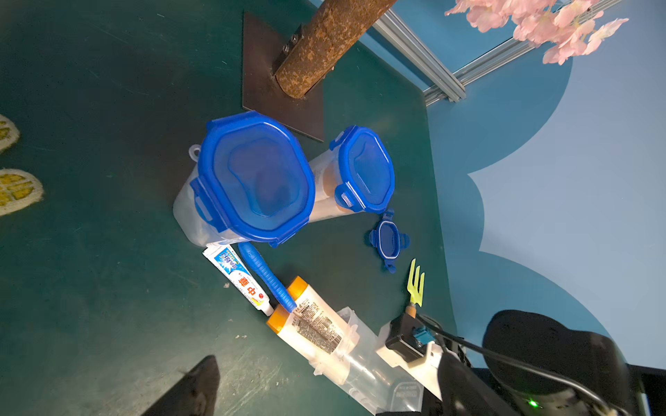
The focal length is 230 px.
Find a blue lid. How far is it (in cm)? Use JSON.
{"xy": [253, 187], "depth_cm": 16.1}
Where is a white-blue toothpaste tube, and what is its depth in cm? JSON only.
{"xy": [220, 254], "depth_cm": 27.1}
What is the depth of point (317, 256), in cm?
36.9
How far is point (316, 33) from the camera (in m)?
0.28
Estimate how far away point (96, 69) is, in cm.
21.8
